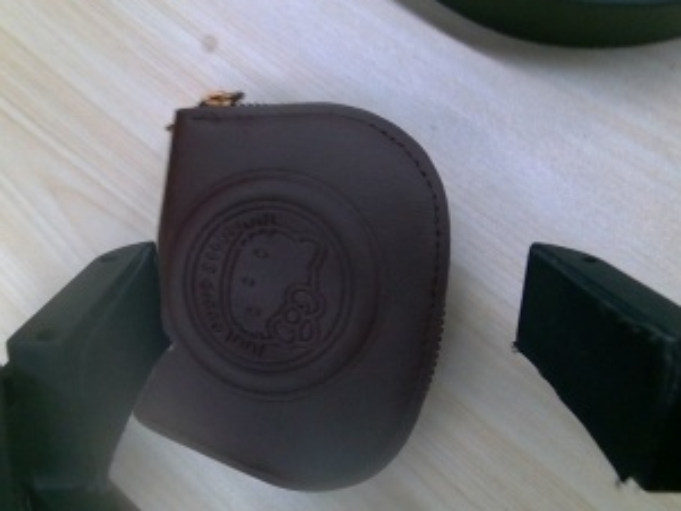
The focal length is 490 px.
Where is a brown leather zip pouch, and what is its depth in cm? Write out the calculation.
Pixel: (304, 222)
Opposite edges: (273, 483), (323, 104)
Span in pixels = √((323 − 273)² + (483 − 104)²) = 382 px
Real span ≈ 10.7 cm
Depth = focal length × real span ÷ span in pixels = 490 × 10.7 ÷ 382 = 13.7 cm
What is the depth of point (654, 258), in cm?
13.7
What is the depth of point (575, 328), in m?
0.082
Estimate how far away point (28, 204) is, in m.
0.192
